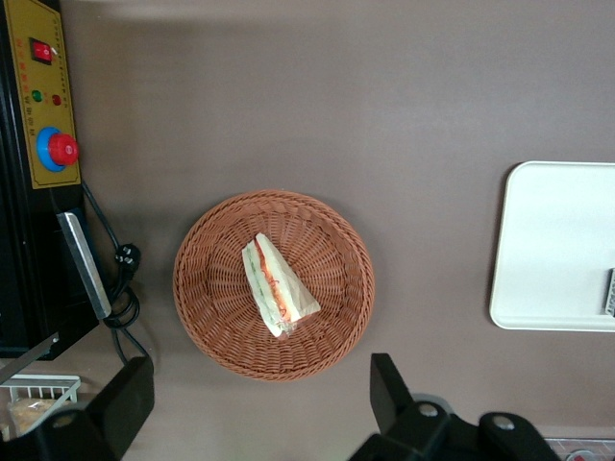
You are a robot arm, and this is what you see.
Does the basket measure less than 0.18 m from side to side?
nope
Estimate depth: the sandwich. Roughly is fine.
0.50 m
What's the distance to the basket from the camera position? Roughly is fine.
0.58 m
